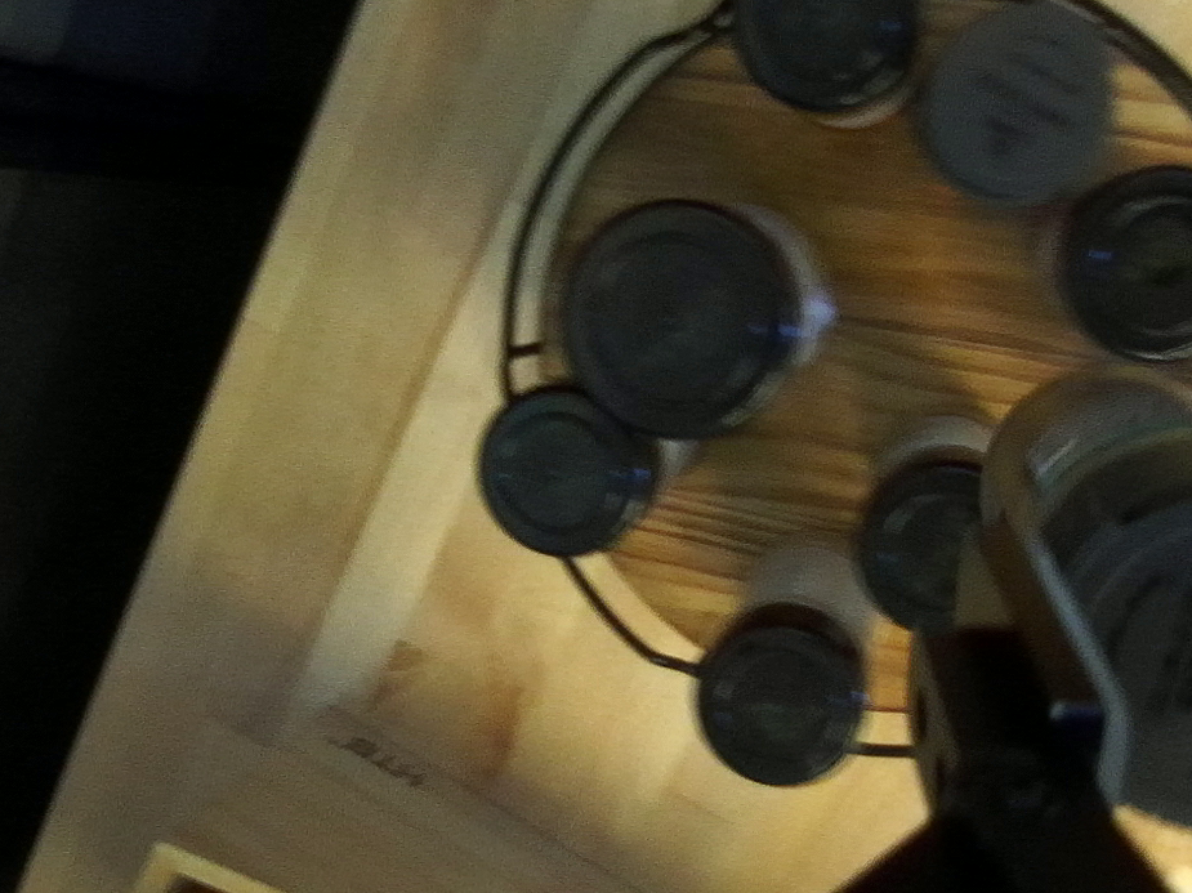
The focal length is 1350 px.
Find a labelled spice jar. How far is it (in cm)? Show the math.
Pixel: (785, 661)
Opposite edges: (702, 657), (865, 669)
Size in pixels = sqrt((865 - 702)^2 + (669 - 657)^2) = 163 px
Real size ≈ 4.1 cm
Distance = focal length * real size / size in pixels = 1350 * 4.1 / 163 = 34.0 cm
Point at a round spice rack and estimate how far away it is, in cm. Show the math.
Pixel: (905, 197)
Opposite edges: (578, 584), (1168, 53)
Size in pixels = sqrt((1168 - 578)^2 + (584 - 53)^2) = 794 px
Real size ≈ 25.8 cm
Distance = focal length * real size / size in pixels = 1350 * 25.8 / 794 = 43.9 cm
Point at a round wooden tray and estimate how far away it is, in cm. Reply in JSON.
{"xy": [956, 333], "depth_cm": 41.9}
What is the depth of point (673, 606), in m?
0.455
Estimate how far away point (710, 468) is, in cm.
44.2
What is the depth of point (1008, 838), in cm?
10.9
